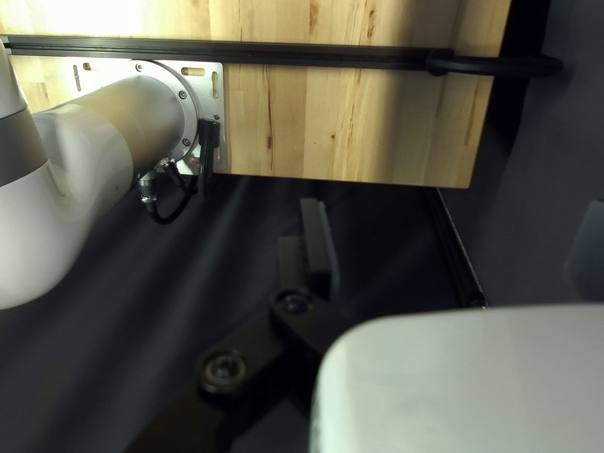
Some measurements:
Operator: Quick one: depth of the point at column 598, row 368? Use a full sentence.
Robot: The point at column 598, row 368 appears at a camera distance of 72 millimetres.
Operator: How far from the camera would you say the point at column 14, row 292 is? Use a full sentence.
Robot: Measured from the camera, the point at column 14, row 292 is 275 millimetres away.
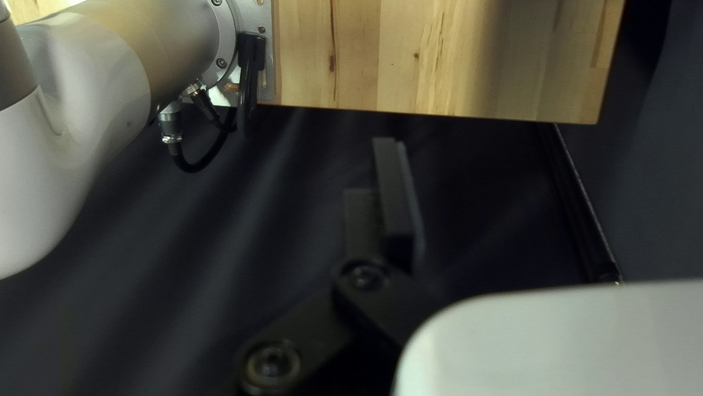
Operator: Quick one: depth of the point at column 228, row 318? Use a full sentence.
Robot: The point at column 228, row 318 appears at a camera distance of 617 millimetres.
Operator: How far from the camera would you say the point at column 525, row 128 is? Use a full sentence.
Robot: Measured from the camera, the point at column 525, row 128 is 980 millimetres away.
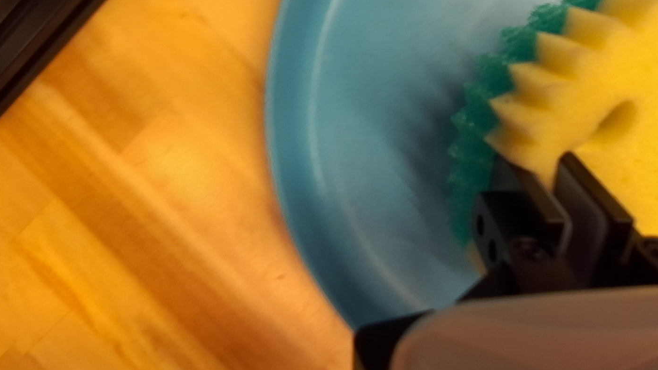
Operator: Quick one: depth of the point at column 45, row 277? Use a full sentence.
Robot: The point at column 45, row 277 appears at a camera distance of 230 millimetres.
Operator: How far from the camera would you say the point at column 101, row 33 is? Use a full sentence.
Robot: Measured from the camera, the point at column 101, row 33 is 212 millimetres away.
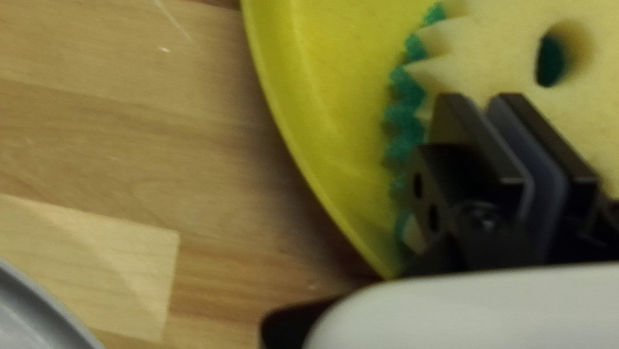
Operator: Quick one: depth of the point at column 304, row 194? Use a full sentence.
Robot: The point at column 304, row 194 appears at a camera distance of 194 millimetres.
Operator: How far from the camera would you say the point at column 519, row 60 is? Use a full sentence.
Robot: Measured from the camera, the point at column 519, row 60 is 161 millimetres away.
